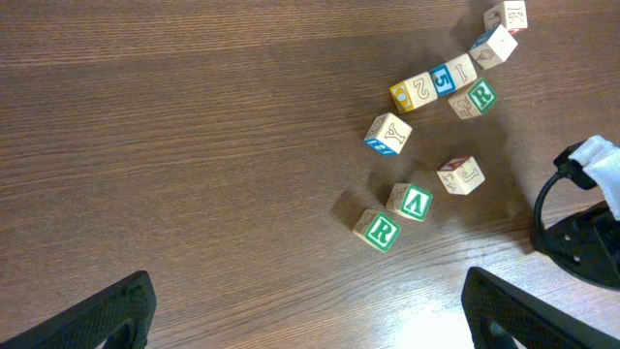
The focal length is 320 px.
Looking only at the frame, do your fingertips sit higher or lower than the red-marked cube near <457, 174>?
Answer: lower
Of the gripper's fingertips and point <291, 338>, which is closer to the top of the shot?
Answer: the gripper's fingertips
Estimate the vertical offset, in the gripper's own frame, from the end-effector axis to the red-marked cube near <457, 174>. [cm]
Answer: down 7.1
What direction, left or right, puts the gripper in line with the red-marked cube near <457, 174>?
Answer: right
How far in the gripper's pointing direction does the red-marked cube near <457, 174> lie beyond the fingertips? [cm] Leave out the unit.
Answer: 22.3
